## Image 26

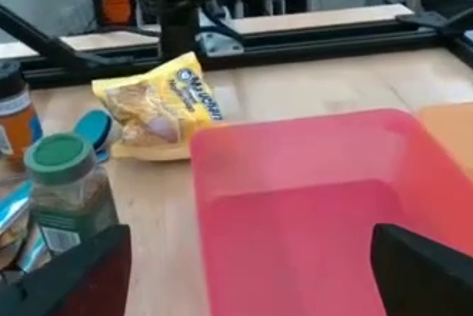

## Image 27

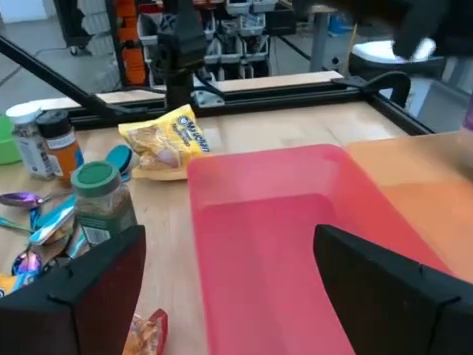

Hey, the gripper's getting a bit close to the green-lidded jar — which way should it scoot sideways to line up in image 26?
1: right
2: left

2

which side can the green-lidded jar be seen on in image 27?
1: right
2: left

2

